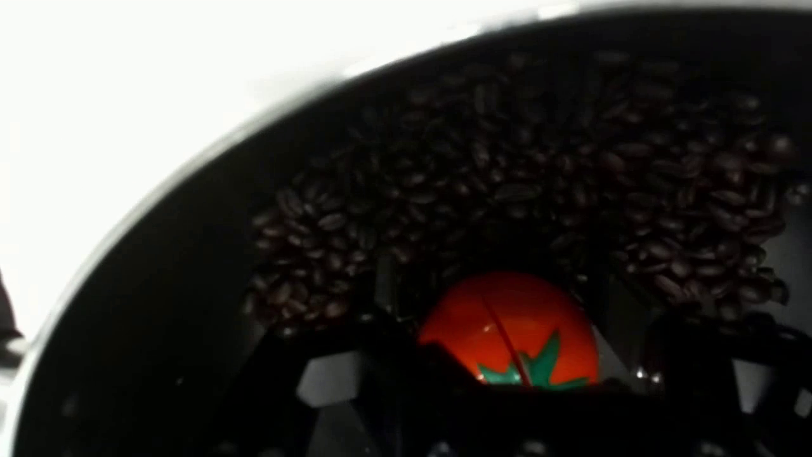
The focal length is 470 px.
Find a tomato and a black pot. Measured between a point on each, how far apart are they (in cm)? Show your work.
Tomato: at (505, 321), depth ≈ 14.4 cm
Black pot: at (139, 353), depth ≈ 13.6 cm
Offset across the image ≈ 10.9 cm
Depth offset = 14.4 − 13.6 = 0.8 cm
Distance = √(offset across the image² + depth offset²) = √(10.9² + 0.8²) = 10.9 cm
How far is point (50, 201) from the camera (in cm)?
19.6
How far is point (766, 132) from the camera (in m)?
0.130
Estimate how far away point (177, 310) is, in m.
0.150
